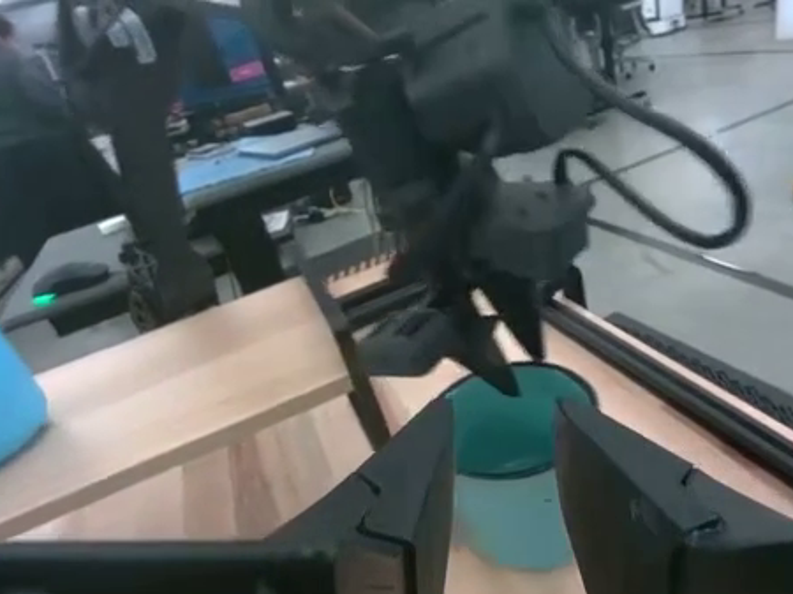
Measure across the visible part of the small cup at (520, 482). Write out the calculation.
Real size ≈ 13.4 cm
Opposite edges: (520, 363), (520, 568)
Apparent size = 568 - 363 = 205 px
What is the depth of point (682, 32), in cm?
572.6
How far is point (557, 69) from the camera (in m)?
0.259
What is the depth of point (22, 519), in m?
0.309
